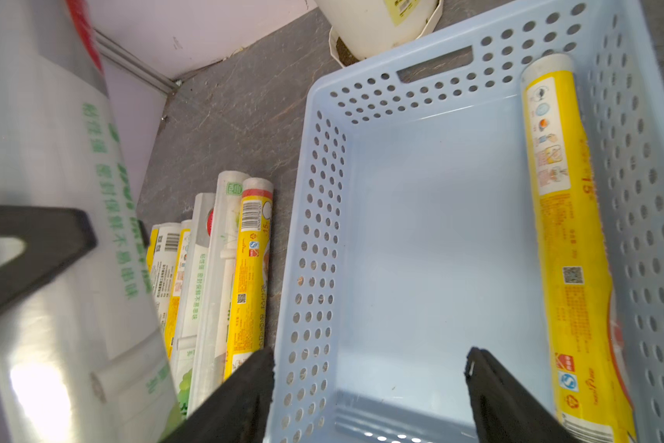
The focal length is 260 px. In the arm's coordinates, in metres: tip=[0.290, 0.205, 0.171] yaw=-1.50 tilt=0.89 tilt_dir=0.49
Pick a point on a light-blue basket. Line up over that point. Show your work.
Light-blue basket: at (413, 280)
Spot straight below the gripper: (448, 336)
Error right in the picture ≈ -0.030 m
Error up in the picture ≈ 0.046 m
Picture right, in the arm's axes = (cos(yaw), sin(yaw)) = (cos(-1.50), sin(-1.50)) = (0.071, -0.997)
Picture up, in the arm's axes = (-sin(yaw), cos(yaw)) = (0.997, 0.071)
Move = error right × picture right + error up × picture up = -0.030 × (0.071, -0.997) + 0.046 × (0.997, 0.071) = (0.044, 0.033) m
Target = tip + move = (0.290, 0.205) + (0.044, 0.033) = (0.334, 0.238) m
Length of the move = √(0.044² + 0.033²) = 0.055 m
Lined up already (within 0.02 m)? 0.055 ≥ 0.02, so no
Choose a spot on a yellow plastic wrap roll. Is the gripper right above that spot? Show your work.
Yellow plastic wrap roll: at (589, 374)
Spot straight below the gripper: (448, 336)
Error right in the picture ≈ 0.086 m
Error up in the picture ≈ -0.014 m
Picture right, in the arm's axes = (cos(yaw), sin(yaw)) = (cos(-1.50), sin(-1.50)) = (0.071, -0.997)
Picture up, in the arm's axes = (-sin(yaw), cos(yaw)) = (0.997, 0.071)
Move = error right × picture right + error up × picture up = 0.086 × (0.071, -0.997) + (-0.014) × (0.997, 0.071) = (-0.008, -0.087) m
Target = tip + move = (0.290, 0.205) + (-0.008, -0.087) = (0.282, 0.118) m
Length of the move = √((-0.008)² + (-0.087)²) = 0.087 m
Lined up (within 0.02 m)? 0.087 ≥ 0.02, so no
